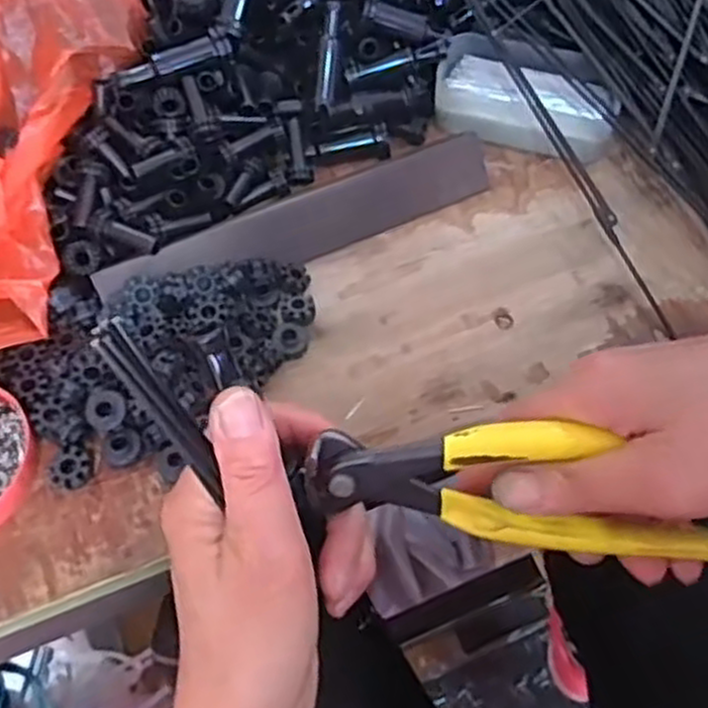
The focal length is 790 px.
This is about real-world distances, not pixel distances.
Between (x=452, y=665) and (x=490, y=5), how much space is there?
0.856 meters

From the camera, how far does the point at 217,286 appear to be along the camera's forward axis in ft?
1.426

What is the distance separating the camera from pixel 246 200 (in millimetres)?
474

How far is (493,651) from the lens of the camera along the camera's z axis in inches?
42.99

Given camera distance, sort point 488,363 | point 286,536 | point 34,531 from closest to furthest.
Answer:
point 286,536 < point 34,531 < point 488,363

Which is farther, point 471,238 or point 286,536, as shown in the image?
point 471,238

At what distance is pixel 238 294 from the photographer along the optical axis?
43.7 cm

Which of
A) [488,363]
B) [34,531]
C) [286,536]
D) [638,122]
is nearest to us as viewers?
[286,536]

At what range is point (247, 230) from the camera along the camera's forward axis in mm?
443

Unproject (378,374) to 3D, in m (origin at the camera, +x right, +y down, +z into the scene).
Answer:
(0.014, 0.011, 0.430)

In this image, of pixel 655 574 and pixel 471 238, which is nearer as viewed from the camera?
pixel 655 574

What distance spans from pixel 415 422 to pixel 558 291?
123mm

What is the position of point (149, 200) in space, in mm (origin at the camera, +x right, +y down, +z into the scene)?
(-113, -86, 448)

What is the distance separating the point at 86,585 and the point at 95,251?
174 millimetres

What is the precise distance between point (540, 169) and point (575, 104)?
4.7cm

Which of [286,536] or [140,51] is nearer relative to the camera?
[286,536]

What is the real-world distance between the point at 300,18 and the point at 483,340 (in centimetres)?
23.4

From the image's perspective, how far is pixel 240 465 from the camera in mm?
266

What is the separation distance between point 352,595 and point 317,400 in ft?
0.438

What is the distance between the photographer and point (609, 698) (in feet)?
1.685

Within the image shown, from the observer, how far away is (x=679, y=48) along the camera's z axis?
1.580 ft

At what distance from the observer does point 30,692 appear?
56.9cm

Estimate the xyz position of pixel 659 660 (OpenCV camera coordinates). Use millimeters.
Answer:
(191, 190, 489)
